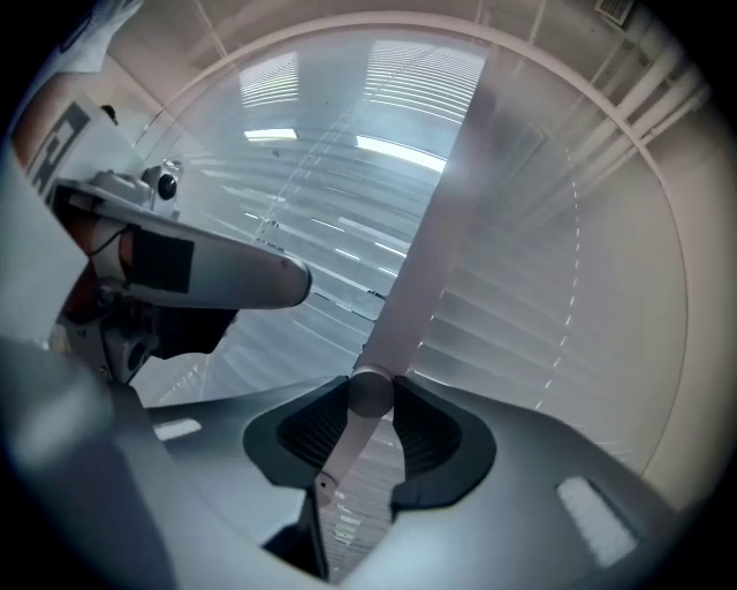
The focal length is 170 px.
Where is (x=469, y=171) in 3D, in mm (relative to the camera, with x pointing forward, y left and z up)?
(109, -79, 95)

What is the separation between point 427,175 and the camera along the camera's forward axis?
166 mm

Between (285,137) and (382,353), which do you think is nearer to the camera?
(382,353)

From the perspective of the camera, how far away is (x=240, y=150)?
0.754ft

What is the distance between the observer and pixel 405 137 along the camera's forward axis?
17.7 cm

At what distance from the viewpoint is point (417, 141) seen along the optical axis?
0.574 ft

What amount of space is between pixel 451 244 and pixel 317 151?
22.0 centimetres

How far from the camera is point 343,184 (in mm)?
176

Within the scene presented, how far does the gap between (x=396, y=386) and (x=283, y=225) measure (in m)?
0.194

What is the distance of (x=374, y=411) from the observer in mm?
97

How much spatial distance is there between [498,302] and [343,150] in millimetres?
247

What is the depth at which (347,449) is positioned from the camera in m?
0.103

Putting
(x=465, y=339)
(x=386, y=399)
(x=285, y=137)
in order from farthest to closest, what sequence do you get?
(x=285, y=137) > (x=465, y=339) > (x=386, y=399)

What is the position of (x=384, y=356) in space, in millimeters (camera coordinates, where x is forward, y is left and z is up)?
(107, -9, -41)

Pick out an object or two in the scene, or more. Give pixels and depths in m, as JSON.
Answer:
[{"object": "wand", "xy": [426, 254], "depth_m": 0.109}]

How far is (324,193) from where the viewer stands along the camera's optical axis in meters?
0.177

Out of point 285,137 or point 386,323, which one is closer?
point 386,323
